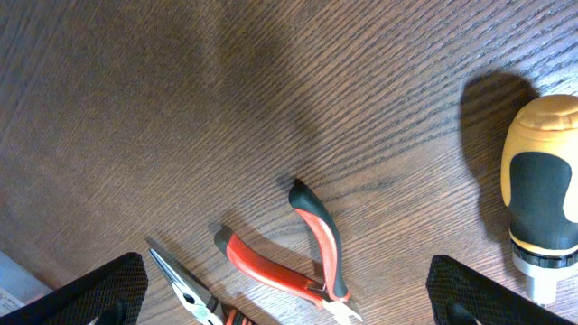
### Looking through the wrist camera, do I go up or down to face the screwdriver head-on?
up

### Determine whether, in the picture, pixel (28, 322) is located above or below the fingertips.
below

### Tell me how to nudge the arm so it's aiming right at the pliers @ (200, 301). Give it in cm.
left by 6.1 centimetres, then down by 10.5 centimetres

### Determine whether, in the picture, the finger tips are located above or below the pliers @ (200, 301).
above

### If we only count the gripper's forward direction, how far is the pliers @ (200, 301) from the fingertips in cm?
7.4 centimetres

